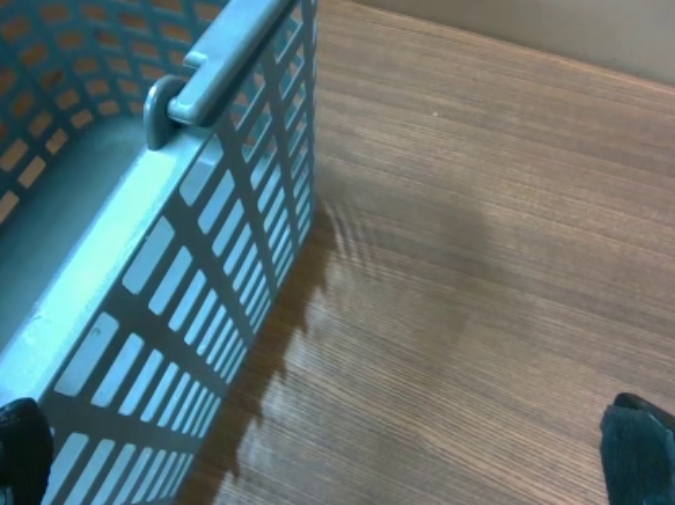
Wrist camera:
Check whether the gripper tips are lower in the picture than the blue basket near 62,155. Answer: yes
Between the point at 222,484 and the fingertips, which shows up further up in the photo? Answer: the fingertips
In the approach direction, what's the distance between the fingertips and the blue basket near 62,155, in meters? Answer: 0.374
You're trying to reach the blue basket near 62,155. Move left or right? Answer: left
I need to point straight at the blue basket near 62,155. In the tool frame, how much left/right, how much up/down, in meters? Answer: 0.232 left, 0.063 down
